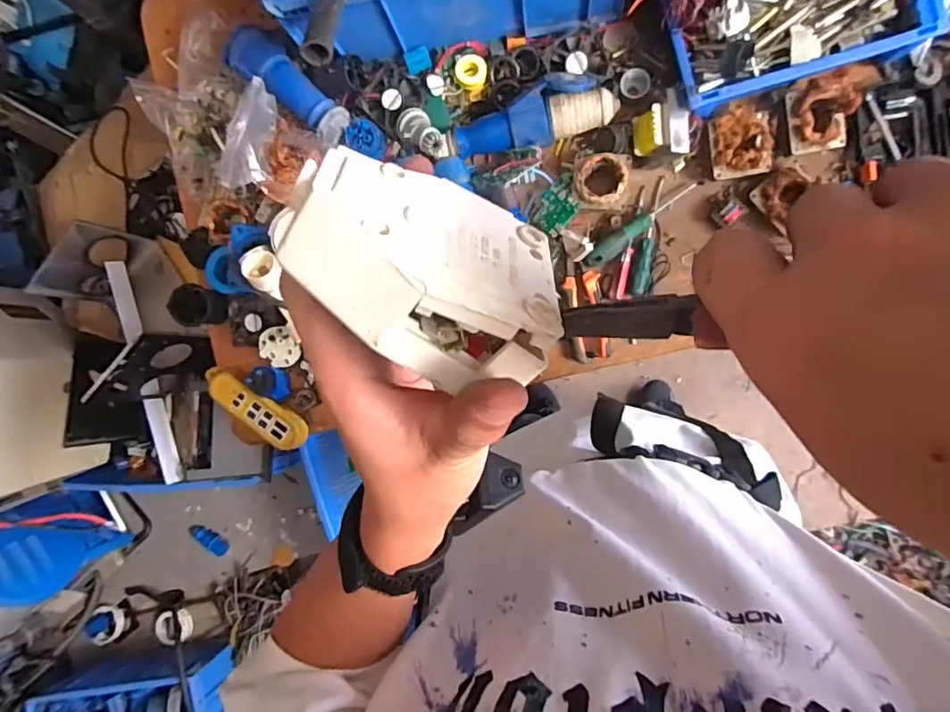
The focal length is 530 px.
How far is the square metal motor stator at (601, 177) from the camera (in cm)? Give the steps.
Edge pixels: (573, 180), (629, 180)
Real size ~ 8.2 cm
Size in pixels = 629 - 573 = 56 px
Distance from the camera = focal length * real size / size in pixels = 530 * 8.2 / 56 = 77.6 cm
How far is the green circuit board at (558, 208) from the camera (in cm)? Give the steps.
Edge pixels: (571, 189), (542, 230)
Real size ~ 7.6 cm
Size in pixels = sqrt((571 - 542)**2 + (230 - 189)**2) = 50 px
Distance from the camera = focal length * real size / size in pixels = 530 * 7.6 / 50 = 80.6 cm
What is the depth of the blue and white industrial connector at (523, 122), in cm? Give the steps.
Edge pixels: (448, 153), (615, 96)
Real size ~ 25.6 cm
Size in pixels = sqrt((615 - 448)**2 + (153 - 96)**2) = 176 px
Distance from the camera = focal length * real size / size in pixels = 530 * 25.6 / 176 = 77.1 cm
